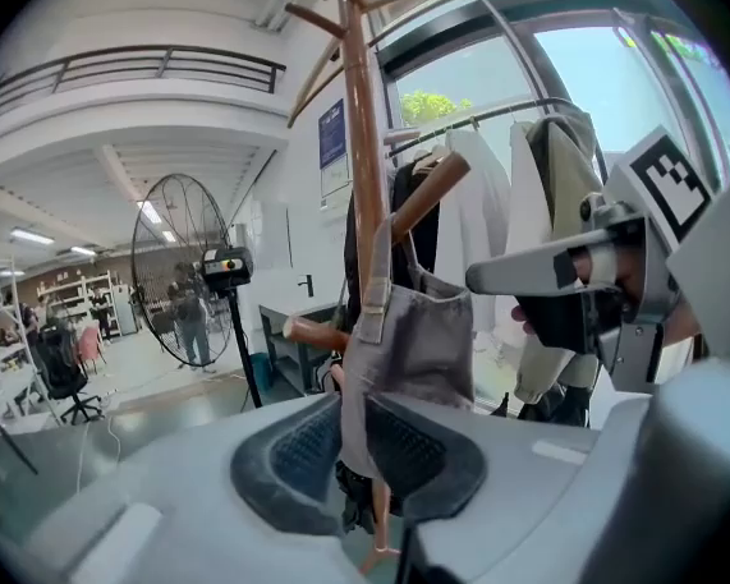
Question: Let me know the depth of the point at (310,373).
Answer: It's roughly 106 centimeters from the lens.

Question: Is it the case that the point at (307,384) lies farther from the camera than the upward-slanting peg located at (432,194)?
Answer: yes

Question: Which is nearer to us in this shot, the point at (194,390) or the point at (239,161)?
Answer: That would be the point at (194,390).

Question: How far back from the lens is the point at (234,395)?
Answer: 147 centimeters or so.

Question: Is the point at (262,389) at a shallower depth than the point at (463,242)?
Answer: no

